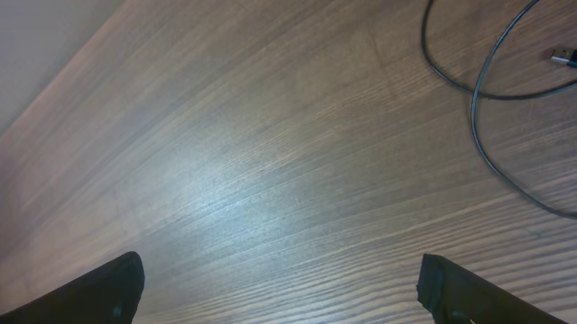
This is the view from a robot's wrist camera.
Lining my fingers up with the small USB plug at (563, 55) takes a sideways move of 24 cm to the right.
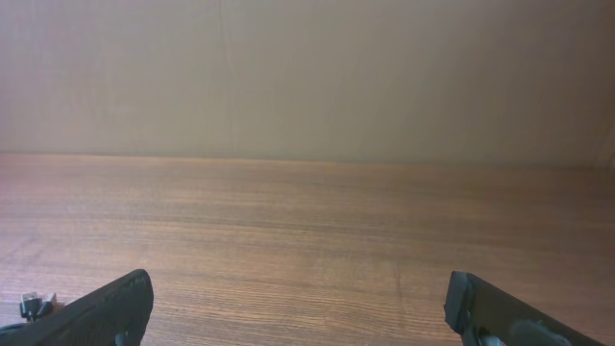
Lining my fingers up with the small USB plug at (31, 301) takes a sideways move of 28 cm to the left.
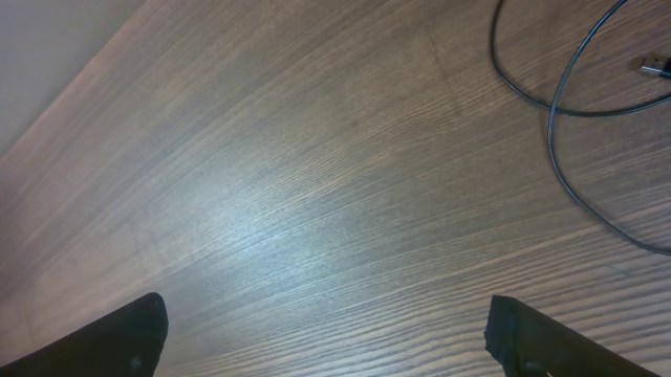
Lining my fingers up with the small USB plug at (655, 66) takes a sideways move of 24 cm to the right.
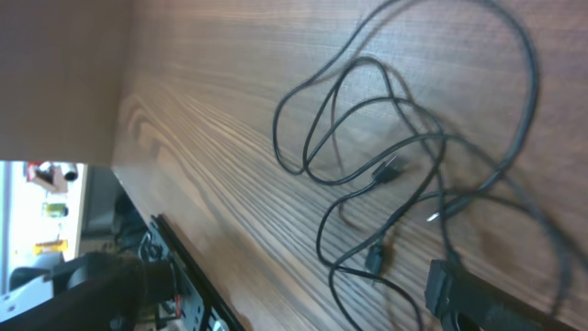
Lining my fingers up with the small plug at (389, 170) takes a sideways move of 8 cm to the right.
